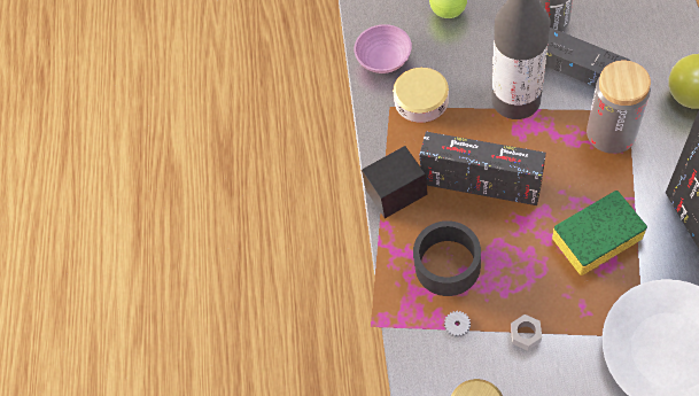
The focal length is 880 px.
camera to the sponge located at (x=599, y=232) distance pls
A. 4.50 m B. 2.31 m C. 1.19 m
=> C
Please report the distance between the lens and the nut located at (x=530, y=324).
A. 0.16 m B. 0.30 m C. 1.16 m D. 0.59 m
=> C
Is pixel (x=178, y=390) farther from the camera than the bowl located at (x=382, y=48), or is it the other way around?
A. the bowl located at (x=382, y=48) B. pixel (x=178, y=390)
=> B
